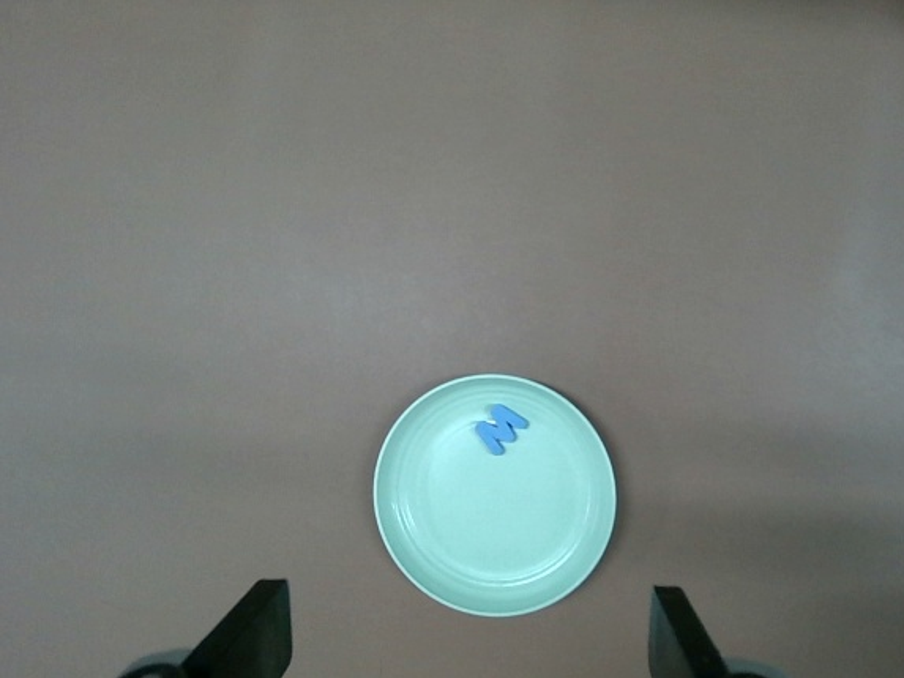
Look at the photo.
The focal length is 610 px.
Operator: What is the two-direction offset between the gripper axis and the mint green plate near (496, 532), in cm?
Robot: left 0.2 / down 9.3
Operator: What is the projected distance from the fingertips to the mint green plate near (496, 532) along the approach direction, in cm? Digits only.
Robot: 34.6
